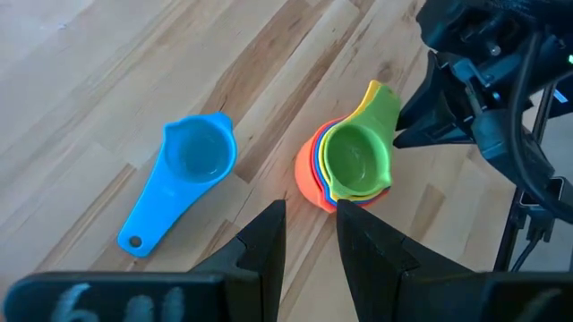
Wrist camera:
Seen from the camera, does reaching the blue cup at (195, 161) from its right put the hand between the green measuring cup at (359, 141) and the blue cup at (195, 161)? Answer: Yes.
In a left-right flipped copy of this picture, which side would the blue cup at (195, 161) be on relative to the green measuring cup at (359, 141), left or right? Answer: Right.
